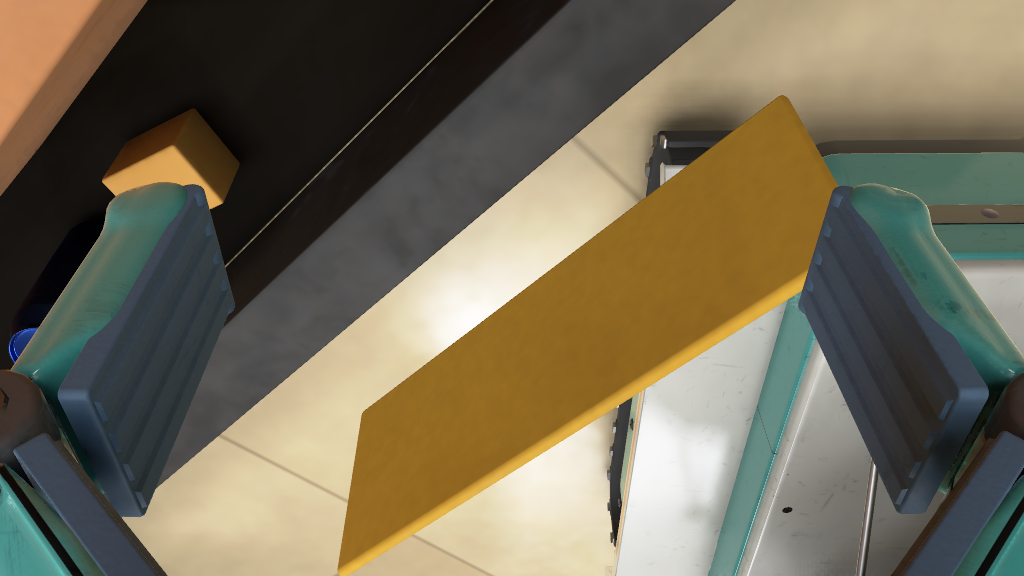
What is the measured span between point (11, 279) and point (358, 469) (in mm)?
460

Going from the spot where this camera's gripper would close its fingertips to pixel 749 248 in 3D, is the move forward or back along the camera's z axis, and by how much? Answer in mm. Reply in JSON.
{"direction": "forward", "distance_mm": 105}

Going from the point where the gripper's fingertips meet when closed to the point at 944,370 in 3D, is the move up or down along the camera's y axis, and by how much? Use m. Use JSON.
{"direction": "down", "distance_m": 0.017}

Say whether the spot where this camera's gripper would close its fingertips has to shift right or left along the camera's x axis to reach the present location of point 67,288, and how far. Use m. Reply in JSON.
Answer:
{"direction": "left", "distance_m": 0.059}

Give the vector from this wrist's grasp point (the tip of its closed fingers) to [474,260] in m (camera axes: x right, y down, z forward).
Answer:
(-0.037, -0.019, 0.665)

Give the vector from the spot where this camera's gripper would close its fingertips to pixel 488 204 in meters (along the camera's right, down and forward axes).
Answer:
(-0.015, -0.042, 0.357)

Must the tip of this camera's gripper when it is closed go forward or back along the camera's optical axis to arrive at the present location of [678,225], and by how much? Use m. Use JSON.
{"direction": "forward", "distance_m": 0.137}

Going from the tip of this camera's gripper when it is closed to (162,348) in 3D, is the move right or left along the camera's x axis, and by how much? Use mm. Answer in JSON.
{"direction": "left", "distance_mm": 48}

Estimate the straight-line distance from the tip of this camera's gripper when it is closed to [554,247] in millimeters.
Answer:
659

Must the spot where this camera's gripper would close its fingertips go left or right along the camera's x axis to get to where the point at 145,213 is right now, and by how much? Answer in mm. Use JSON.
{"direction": "left", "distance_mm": 53}

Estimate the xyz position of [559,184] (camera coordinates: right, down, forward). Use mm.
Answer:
(43, -93, 747)

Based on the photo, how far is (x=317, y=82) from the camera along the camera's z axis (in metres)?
0.55

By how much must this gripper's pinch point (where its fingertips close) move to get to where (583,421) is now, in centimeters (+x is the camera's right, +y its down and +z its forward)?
(2.1, 4.8, 12.0)

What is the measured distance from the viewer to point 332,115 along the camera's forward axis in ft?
1.85

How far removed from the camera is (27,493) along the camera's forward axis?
84 millimetres

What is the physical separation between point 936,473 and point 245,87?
0.53 metres

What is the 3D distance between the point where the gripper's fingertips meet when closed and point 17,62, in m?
0.14

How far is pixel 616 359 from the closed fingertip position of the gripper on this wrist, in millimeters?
129

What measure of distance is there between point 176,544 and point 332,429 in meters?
0.33

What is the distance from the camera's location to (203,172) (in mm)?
540
